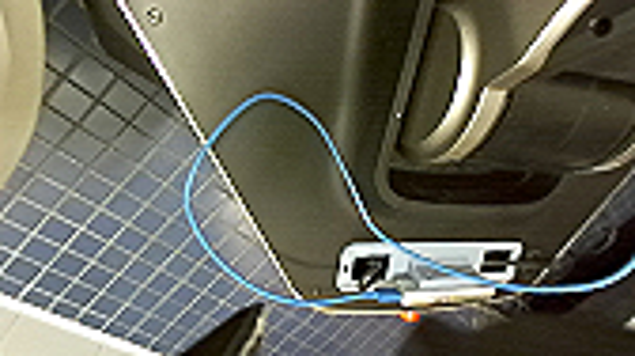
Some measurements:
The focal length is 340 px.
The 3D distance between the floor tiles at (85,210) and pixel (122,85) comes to twenty-two centimetres.
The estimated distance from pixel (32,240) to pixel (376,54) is sixty-three centimetres.
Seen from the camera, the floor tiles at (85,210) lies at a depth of fifty-six centimetres.
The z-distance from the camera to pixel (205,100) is twenty-five centimetres.
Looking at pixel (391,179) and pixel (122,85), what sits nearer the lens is pixel (391,179).
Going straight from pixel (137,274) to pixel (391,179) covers fifty-five centimetres.
